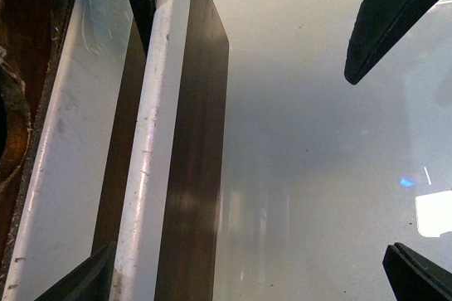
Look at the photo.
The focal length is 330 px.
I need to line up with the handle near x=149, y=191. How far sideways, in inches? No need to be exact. Left 1 in.
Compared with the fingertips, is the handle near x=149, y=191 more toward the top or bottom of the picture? Top.
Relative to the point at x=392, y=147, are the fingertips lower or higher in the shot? Lower.
